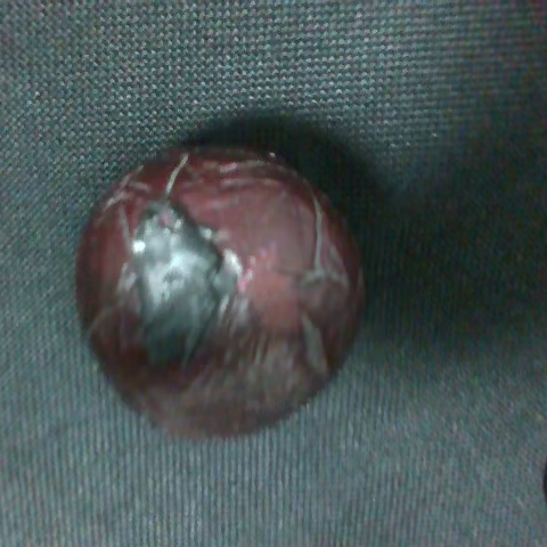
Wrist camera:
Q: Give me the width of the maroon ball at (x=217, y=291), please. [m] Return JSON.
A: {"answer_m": 0.05}
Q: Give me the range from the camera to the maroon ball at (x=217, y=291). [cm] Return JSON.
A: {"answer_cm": 12}
